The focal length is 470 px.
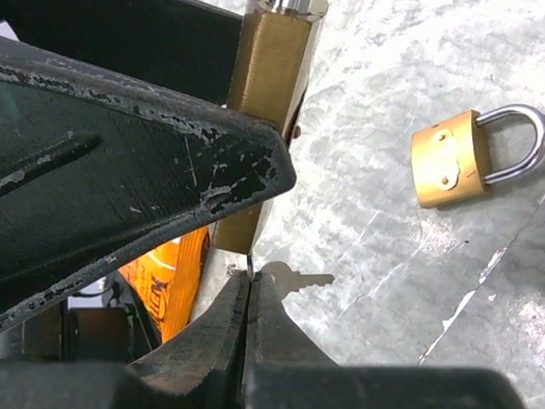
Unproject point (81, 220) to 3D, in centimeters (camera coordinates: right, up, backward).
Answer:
(-3.7, -0.3, -9.1)

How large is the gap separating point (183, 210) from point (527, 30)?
17.9 centimetres

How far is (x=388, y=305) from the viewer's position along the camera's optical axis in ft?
0.770

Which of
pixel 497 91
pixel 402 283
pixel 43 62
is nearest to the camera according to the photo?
pixel 43 62

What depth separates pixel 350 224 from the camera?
0.263 meters

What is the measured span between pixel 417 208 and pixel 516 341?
7.4 cm

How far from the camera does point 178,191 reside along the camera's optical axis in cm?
8.8

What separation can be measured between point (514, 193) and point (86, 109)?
0.172 meters

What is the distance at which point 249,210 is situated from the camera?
0.325 feet

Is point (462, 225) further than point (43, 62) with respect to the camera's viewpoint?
Yes

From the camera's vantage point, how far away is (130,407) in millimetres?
36

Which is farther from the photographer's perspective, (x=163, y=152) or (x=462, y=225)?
(x=462, y=225)

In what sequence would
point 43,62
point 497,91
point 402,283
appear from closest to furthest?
point 43,62 < point 497,91 < point 402,283

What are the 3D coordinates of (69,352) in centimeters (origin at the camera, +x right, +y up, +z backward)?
(-18.4, -13.4, -41.6)

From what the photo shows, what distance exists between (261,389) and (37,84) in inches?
2.56

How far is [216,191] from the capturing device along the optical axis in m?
0.087

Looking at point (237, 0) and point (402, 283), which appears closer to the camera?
point (402, 283)

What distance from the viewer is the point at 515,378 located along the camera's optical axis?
0.593 ft

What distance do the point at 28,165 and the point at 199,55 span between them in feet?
0.253

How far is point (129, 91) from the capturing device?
3.07 inches

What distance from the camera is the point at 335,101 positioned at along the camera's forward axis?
0.285 m

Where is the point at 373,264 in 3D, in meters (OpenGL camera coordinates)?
(0.053, -0.031, -0.245)

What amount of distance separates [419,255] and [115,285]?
384mm
